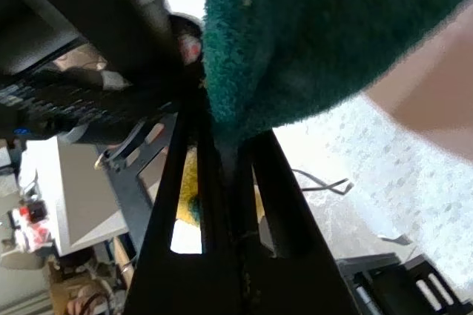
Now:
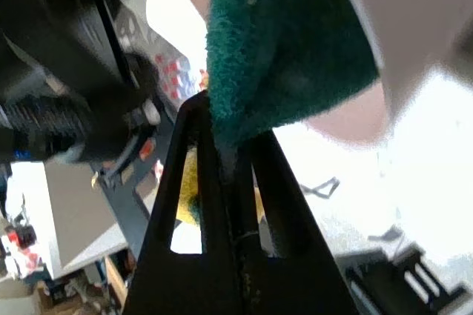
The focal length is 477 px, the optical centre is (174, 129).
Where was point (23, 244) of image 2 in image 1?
[33, 219]
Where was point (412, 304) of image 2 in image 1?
[422, 314]
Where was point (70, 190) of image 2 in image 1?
[80, 169]
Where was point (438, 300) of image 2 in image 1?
[450, 311]
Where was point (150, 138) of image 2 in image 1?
[158, 124]
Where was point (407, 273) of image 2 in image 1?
[419, 280]
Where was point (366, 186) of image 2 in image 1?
[380, 193]
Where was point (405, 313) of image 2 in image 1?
out of view
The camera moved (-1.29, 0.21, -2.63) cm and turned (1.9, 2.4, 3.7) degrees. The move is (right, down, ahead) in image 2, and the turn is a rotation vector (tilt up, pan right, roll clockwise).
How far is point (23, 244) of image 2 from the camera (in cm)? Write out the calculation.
Match in image 1: (33, 219)
Lens distortion: small
With the camera's turn undone = (33, 219) rotated by (-1.9, -2.4, -3.7) degrees = (17, 247)
Parallax in x = 17 − 23 = -6 px, too small to triangulate
Depth ≈ 169.3 cm
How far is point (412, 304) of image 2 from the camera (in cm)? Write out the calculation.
Match in image 1: (422, 314)
Lens distortion: small
With the camera's turn undone = (422, 314) rotated by (-1.9, -2.4, -3.7) degrees = (412, 313)
Parallax in y = 313 − 304 = 9 px, too small to triangulate
Depth ≈ 75.7 cm
